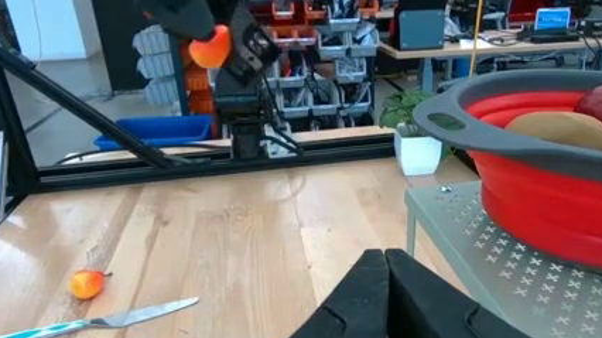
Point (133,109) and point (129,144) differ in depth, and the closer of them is point (129,144).
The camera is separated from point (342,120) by 2.64 m.
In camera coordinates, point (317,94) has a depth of 2.63 m.
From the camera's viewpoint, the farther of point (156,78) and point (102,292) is point (156,78).
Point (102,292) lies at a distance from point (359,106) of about 2.24 m.
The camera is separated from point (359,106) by 2.63 m.
